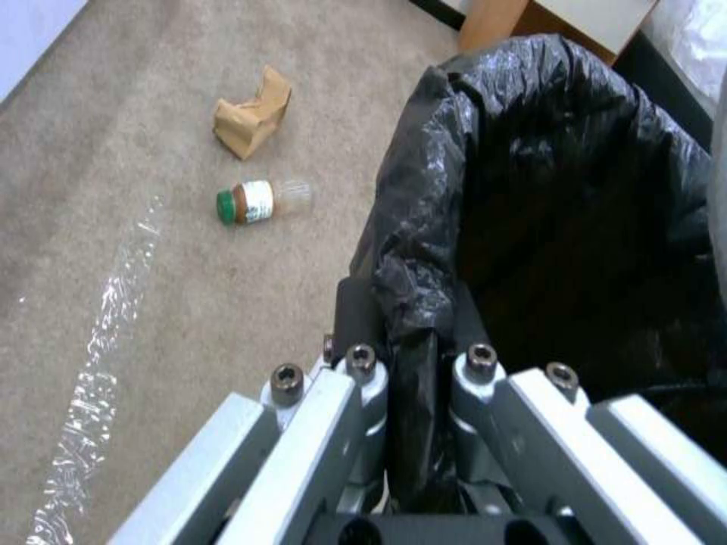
Give the pixel coordinates of a green-capped bottle.
(260,202)
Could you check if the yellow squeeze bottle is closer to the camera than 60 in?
I can't see the yellow squeeze bottle here.
